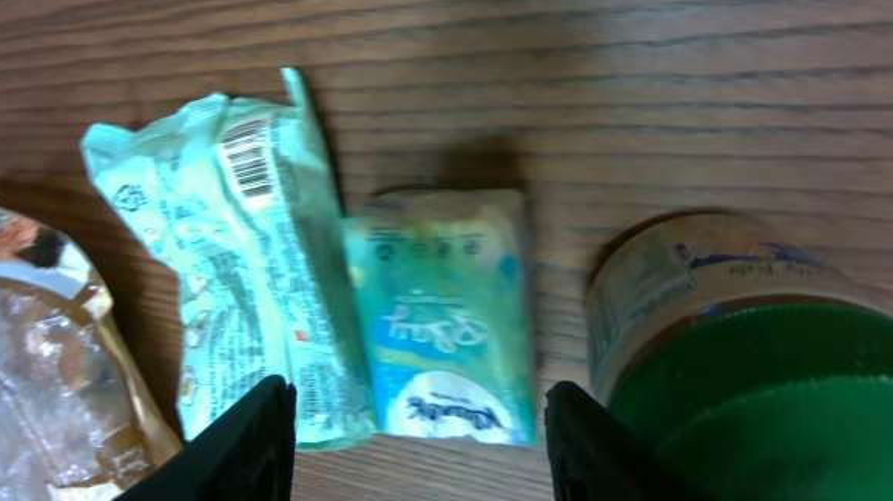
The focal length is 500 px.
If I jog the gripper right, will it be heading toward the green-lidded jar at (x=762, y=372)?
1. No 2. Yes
2
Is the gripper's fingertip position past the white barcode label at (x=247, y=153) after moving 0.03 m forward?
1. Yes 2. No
2
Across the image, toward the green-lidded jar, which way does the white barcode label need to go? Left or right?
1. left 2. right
2
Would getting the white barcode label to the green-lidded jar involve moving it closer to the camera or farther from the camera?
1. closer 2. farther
1
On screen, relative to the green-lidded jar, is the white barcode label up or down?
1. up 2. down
1
